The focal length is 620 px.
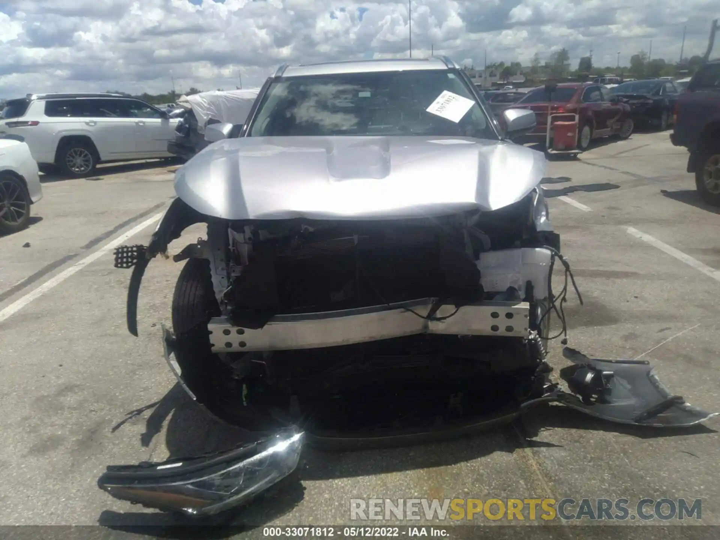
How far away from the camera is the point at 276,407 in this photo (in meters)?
3.22

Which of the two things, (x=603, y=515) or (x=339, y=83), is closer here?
(x=603, y=515)

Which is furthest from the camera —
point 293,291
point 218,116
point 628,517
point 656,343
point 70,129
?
point 218,116

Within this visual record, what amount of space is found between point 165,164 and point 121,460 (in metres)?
15.5

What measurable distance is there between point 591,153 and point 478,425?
47.2 feet

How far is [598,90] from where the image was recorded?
53.1ft

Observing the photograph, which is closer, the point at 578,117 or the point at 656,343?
the point at 656,343

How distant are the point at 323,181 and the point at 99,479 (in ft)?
5.30

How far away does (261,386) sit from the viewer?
10.6 feet

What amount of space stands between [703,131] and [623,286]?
430 cm

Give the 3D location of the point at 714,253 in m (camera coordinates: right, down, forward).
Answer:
(3.67, -0.17, 6.47)

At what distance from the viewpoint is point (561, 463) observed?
2947 millimetres

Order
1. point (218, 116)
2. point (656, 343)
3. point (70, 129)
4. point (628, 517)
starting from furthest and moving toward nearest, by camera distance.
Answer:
point (218, 116) → point (70, 129) → point (656, 343) → point (628, 517)

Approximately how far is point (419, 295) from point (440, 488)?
0.89 metres

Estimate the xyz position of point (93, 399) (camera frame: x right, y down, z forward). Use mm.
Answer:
(-1639, 795, 3842)

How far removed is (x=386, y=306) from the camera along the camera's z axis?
114 inches

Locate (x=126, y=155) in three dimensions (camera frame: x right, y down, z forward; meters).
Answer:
(-5.92, -2.91, 15.84)

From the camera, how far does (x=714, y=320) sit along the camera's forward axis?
4.65m

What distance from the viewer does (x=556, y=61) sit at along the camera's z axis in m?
66.2

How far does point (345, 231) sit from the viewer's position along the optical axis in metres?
2.99

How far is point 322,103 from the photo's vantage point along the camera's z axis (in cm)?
452

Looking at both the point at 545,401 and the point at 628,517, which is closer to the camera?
the point at 628,517

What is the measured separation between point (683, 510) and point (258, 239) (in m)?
2.18
